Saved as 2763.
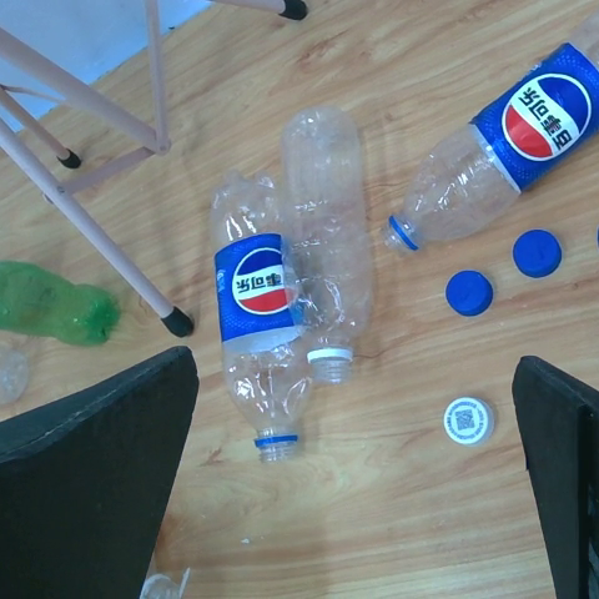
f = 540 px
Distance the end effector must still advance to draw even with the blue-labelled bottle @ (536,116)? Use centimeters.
21.1 cm in the pointing direction.

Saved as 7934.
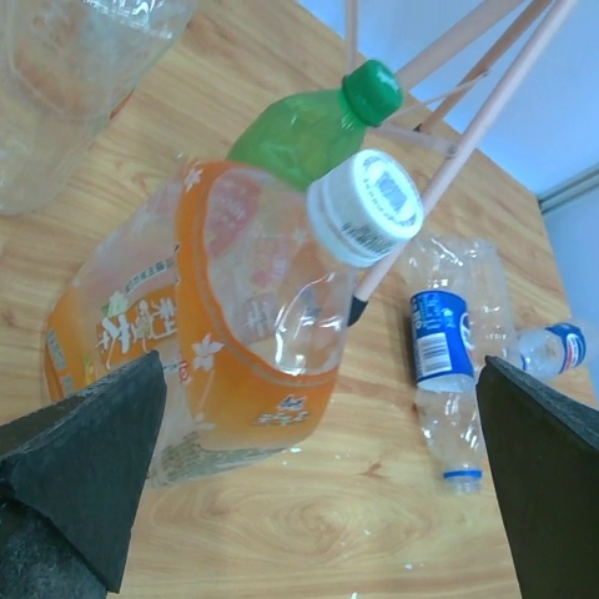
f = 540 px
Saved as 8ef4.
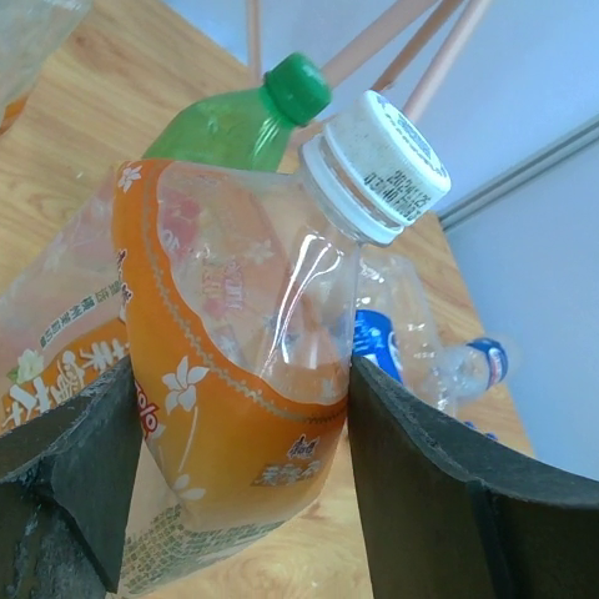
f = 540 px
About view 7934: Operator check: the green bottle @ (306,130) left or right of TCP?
Going by the photo, left.

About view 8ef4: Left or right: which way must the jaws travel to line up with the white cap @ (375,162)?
Easy: right.

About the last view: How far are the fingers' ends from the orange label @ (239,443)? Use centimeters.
It's 3.4 cm.

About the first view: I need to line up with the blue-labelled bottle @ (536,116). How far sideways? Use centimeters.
Maybe 10.4 cm right.

